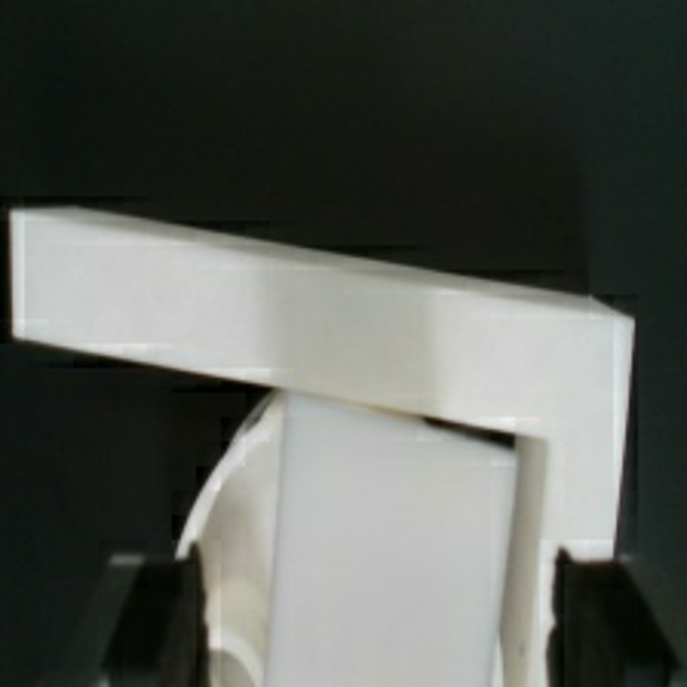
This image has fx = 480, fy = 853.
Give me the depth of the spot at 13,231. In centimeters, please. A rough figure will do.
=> 13 cm
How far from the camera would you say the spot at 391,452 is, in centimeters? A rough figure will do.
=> 7 cm
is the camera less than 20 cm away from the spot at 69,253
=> Yes
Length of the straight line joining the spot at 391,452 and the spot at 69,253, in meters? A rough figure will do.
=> 0.10 m
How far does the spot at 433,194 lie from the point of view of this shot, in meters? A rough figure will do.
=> 0.15 m
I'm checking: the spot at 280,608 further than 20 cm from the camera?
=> No
